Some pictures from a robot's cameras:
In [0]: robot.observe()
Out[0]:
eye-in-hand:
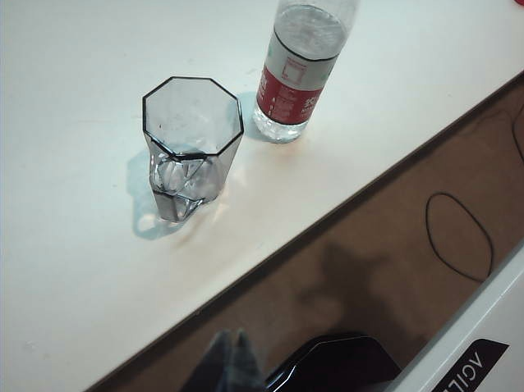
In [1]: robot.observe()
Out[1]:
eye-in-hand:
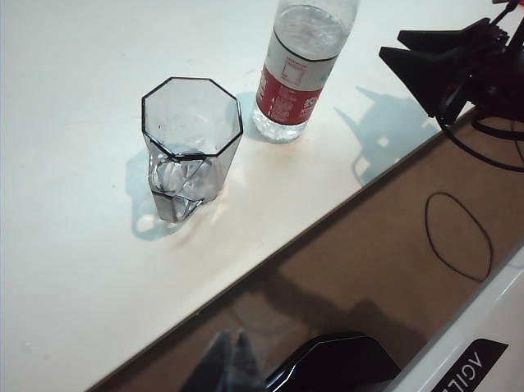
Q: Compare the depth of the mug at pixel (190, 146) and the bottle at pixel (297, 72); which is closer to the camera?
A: The bottle is nearer.
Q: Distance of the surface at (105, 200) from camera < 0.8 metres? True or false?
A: true
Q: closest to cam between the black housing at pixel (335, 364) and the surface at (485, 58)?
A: The surface at (485, 58), by the look of it.
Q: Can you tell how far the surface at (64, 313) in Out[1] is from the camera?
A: Roughly 0.312 metres from the viewpoint.
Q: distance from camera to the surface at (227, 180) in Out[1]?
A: Maybe 0.393 metres.
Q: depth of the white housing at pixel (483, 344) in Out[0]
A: Close to 0.308 metres.
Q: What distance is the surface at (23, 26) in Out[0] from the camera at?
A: It's 0.432 metres away.
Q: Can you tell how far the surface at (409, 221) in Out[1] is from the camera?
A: I'd say 1.062 metres.
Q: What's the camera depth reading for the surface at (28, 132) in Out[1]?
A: 0.377 metres or so.
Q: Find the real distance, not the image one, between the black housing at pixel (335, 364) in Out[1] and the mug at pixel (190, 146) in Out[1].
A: I'd say 0.629 metres.
